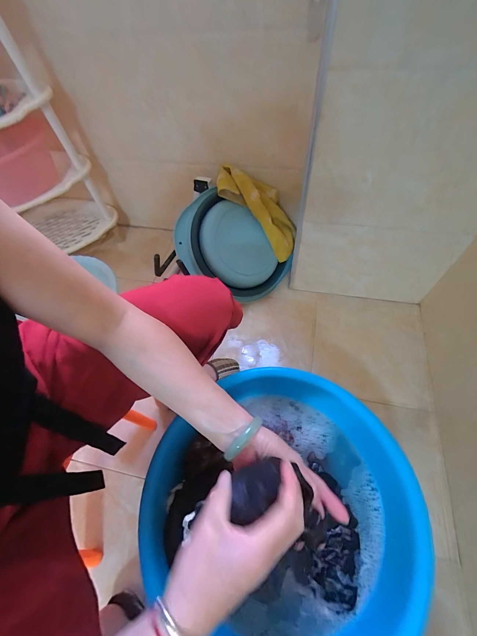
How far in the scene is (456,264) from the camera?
701 mm

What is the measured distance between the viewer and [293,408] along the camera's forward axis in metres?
0.644

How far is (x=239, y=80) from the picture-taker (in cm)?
66.4

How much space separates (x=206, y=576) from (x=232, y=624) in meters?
0.396

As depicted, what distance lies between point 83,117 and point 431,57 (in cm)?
89.0

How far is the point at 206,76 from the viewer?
26.02 inches

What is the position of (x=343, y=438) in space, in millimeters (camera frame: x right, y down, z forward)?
(239, 272, 606)

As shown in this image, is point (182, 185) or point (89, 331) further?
point (182, 185)

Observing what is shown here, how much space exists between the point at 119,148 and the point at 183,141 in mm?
236

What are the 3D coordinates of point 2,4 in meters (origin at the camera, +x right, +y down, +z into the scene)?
(-0.533, -0.708, 0.604)

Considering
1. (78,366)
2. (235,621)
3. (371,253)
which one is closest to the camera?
(78,366)

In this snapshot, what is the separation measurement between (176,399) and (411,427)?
64.0 centimetres

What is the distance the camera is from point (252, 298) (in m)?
0.864

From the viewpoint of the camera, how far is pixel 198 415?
33.0 centimetres

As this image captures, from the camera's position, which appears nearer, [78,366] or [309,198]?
[78,366]

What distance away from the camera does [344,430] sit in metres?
0.608

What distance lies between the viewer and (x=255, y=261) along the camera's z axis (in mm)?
822

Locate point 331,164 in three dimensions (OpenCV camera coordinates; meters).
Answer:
(0.197, -0.325, 0.565)

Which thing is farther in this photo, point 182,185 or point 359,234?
point 182,185

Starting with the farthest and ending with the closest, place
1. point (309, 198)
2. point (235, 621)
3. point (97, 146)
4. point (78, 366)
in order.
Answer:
point (97, 146) > point (309, 198) > point (235, 621) > point (78, 366)

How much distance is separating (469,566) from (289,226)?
899 mm

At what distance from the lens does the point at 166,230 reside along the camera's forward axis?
1103 millimetres

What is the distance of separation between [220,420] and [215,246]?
1.844 feet
